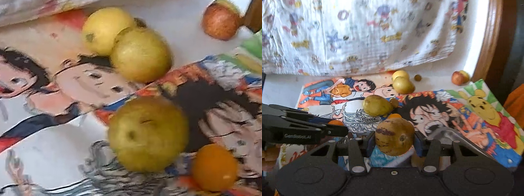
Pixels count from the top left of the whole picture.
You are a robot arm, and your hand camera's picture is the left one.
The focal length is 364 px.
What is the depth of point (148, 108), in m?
0.229
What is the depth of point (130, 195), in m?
0.227
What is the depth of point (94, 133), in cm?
26.0
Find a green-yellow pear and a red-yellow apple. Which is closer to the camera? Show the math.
Green-yellow pear: pixel (147, 132), depth ≈ 22.3 cm
Red-yellow apple: pixel (221, 19), depth ≈ 55.9 cm
Depths: 22.3 < 55.9
Answer: green-yellow pear
